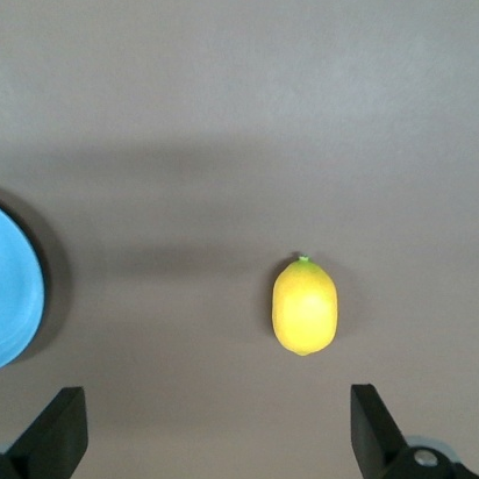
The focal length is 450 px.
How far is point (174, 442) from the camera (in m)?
0.489
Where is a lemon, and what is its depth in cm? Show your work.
Pixel: (304, 306)
Endpoints: (304, 256), (304, 355)
Size in pixels = 355 - 256 = 99 px
Physical size ~ 8.9 cm
Depth = focal length * physical size / size in pixels = 450 * 8.9 / 99 = 40.5 cm
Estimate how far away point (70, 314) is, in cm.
46.0
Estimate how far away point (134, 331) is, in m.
0.462
